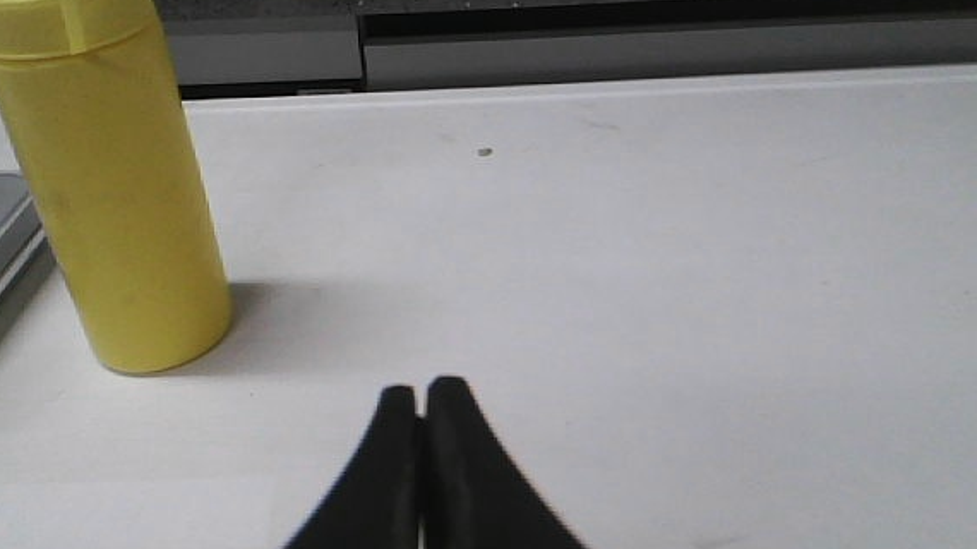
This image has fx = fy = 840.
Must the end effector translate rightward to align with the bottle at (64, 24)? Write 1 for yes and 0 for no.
0
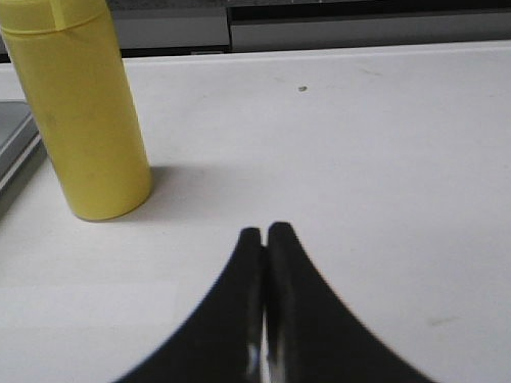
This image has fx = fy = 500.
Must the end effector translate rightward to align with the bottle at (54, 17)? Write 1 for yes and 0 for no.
0
